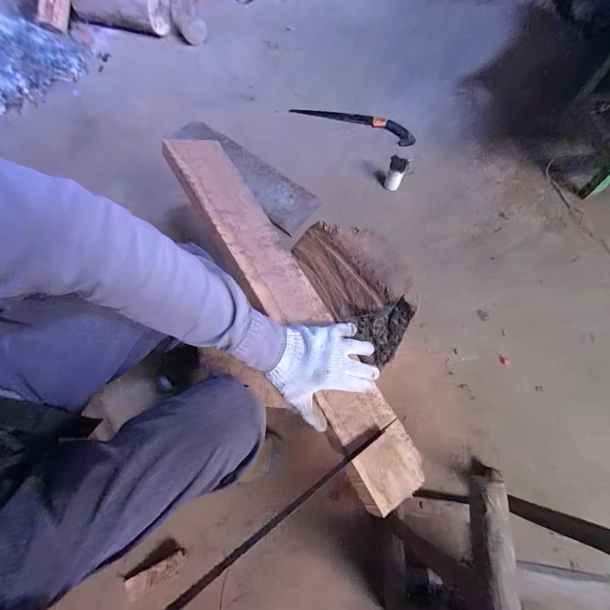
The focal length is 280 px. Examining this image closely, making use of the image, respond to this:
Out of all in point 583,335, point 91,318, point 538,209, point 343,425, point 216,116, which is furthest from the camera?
point 216,116

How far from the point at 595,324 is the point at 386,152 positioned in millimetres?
885

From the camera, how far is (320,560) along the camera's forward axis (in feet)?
2.115

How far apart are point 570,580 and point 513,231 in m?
0.927

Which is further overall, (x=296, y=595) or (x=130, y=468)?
(x=296, y=595)

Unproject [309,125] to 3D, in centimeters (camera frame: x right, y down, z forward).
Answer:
(1.9, -75.3, 117.9)

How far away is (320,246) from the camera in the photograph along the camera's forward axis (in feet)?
1.655

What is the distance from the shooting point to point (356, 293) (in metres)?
0.474

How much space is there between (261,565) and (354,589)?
0.703 ft

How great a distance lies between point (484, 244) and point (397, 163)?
0.401 m

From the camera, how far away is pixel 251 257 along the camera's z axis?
19.80 inches

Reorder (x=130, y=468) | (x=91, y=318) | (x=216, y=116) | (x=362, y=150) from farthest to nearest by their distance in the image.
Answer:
(x=216, y=116) → (x=362, y=150) → (x=91, y=318) → (x=130, y=468)

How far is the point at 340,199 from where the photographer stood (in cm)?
113.2

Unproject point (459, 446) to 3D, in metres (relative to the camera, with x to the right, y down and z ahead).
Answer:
(0.390, 0.358, 0.710)

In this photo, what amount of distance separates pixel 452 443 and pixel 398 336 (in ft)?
1.473

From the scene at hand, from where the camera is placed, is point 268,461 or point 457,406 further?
point 457,406

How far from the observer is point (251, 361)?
0.381 meters

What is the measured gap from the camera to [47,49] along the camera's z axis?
1.372 meters

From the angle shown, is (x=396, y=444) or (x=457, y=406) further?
(x=457, y=406)

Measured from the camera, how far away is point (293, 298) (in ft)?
1.612

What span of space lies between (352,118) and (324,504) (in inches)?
53.68

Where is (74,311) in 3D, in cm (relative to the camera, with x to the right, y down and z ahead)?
(-26.7, 0.8, 32.5)

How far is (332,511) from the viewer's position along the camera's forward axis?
2.184 ft
